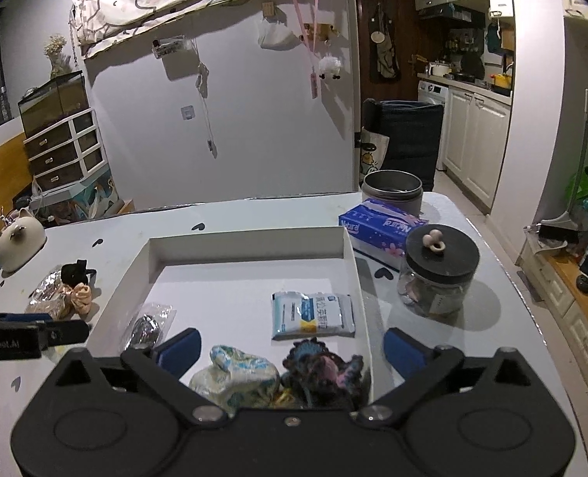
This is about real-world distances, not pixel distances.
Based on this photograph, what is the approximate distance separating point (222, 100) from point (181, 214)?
2.241 feet

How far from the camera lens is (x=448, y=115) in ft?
7.050

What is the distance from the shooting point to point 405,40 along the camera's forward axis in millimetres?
2471

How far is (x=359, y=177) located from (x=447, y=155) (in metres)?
1.601

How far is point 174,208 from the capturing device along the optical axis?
2.087 ft

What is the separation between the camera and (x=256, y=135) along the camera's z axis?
3.773ft

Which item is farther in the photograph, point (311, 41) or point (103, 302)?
point (311, 41)

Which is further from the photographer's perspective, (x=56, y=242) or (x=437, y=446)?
(x=56, y=242)

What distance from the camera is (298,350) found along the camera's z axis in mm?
264

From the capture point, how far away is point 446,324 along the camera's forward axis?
318mm

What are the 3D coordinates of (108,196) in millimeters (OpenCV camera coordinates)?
(-914, -223, 1204)

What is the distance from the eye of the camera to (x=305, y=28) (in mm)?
869

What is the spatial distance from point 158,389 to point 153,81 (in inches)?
51.07

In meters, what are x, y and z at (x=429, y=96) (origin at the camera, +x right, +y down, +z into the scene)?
(1.320, -1.424, 2.367)

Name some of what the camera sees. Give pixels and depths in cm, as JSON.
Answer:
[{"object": "blue sachet", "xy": [314, 314], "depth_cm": 34.4}]

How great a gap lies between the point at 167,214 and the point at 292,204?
0.288m

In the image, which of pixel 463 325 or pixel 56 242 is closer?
pixel 463 325

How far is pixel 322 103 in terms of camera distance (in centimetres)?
106.5
